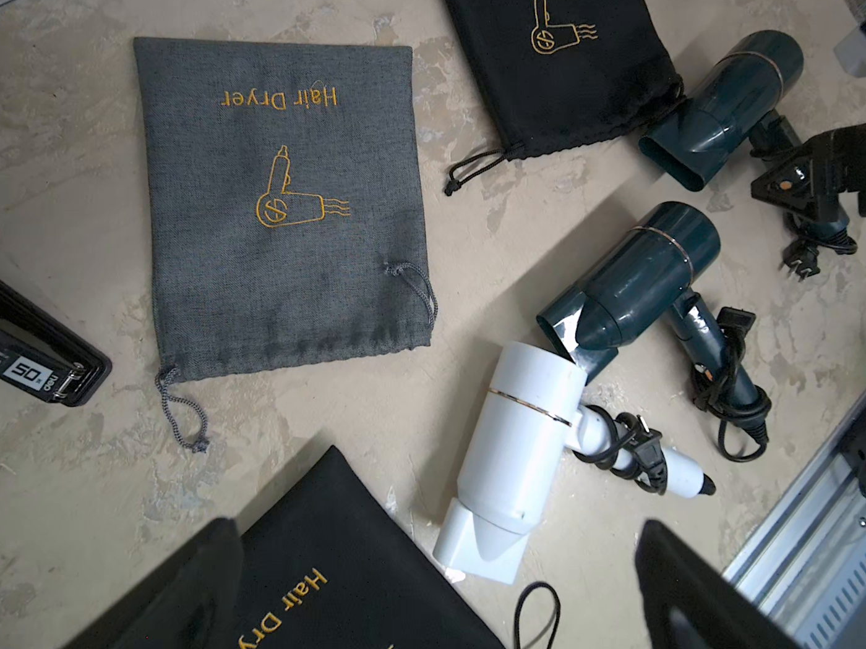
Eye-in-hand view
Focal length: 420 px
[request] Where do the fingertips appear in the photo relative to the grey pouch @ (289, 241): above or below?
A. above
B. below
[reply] B.
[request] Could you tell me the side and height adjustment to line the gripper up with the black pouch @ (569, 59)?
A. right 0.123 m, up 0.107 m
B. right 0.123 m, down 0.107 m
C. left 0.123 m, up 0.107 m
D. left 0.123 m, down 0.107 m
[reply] A.
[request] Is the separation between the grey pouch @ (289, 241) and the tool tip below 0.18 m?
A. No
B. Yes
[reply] A.
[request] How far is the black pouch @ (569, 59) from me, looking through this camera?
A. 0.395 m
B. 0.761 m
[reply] A.
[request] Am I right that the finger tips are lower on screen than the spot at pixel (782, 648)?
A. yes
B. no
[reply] B.
